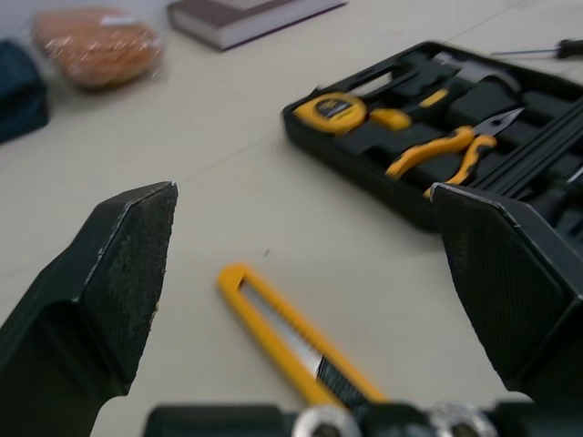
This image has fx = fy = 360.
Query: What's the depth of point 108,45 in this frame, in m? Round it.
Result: It's 0.42 m away.
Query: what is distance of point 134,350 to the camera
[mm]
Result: About 71 mm.
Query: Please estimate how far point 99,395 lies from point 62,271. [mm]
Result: Estimated: 25 mm.
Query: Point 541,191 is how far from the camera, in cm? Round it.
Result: I'd estimate 24 cm.
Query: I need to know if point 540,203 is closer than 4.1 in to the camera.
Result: No.
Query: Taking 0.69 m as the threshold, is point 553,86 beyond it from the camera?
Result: No.
